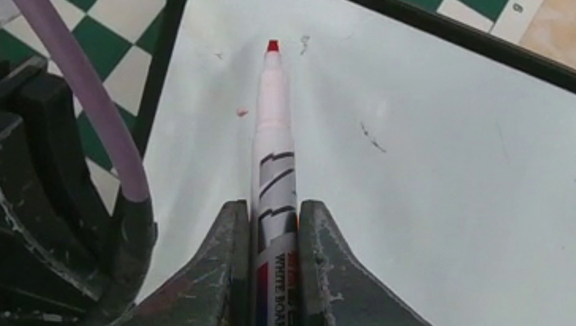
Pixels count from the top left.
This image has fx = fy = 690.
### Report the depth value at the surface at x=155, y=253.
The surface at x=155, y=253 lies at roughly 25.4 cm from the camera.

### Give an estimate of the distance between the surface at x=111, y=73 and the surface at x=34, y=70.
In the real scene, the surface at x=111, y=73 and the surface at x=34, y=70 are separated by 17.1 cm, point to point.

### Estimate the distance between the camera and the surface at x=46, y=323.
The surface at x=46, y=323 appears at a camera distance of 25.5 cm.

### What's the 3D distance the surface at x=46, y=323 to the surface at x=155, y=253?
The segment joining the surface at x=46, y=323 and the surface at x=155, y=253 has a length of 4.7 cm.

